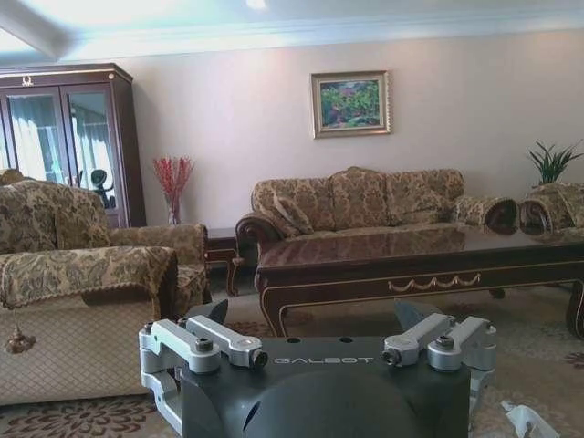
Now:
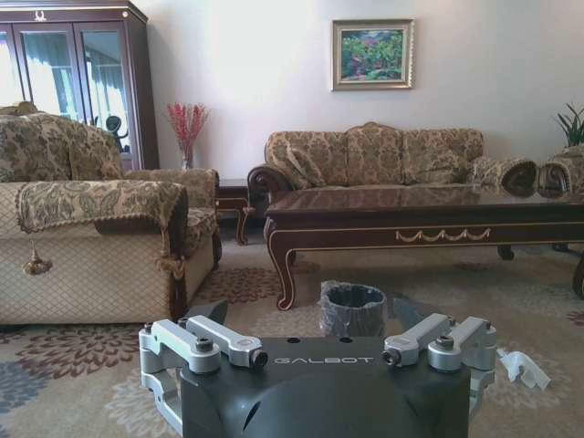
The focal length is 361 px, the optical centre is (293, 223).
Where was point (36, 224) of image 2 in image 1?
[20, 299]
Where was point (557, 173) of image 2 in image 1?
[536, 210]
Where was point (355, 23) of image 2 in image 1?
[332, 75]
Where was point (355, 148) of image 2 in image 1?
[340, 192]
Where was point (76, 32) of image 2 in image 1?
[62, 94]
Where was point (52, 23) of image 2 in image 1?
[39, 87]
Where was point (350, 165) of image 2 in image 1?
[337, 210]
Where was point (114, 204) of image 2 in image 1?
[102, 275]
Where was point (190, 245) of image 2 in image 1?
[180, 307]
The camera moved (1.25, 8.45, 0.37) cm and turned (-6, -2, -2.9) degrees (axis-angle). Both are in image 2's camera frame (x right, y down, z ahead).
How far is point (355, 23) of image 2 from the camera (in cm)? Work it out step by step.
Match in image 1: (332, 75)
Lens distortion: small
Without the rotation = (332, 75) rotated by (6, 2, 2.9) degrees = (356, 30)
Parallax in y = 30 − 23 = 7 px, too small to triangulate
Depth ≈ 339.3 cm
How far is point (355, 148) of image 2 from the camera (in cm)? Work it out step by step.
Match in image 1: (340, 192)
Lens distortion: small
Without the rotation = (340, 192) rotated by (6, 2, 2.9) degrees = (356, 156)
Parallax in y = 156 − 148 = 8 px, too small to triangulate
Depth ≈ 336.2 cm
